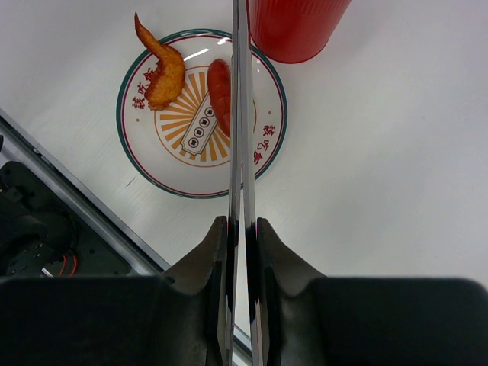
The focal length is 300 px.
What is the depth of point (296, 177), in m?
0.371
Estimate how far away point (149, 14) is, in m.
0.371
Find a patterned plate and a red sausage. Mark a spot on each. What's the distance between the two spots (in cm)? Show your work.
Patterned plate: at (177, 145), depth: about 36.4 cm
Red sausage: at (217, 74), depth: about 33.6 cm
Gap in the image plane: about 9.2 cm
Depth gap = 36.4 - 33.6 = 2.8 cm
Straight-line distance = sqrt(gap in the image plane^2 + depth gap^2) = sqrt(9.2^2 + 2.8^2) = 9.6 cm
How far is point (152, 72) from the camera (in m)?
0.357
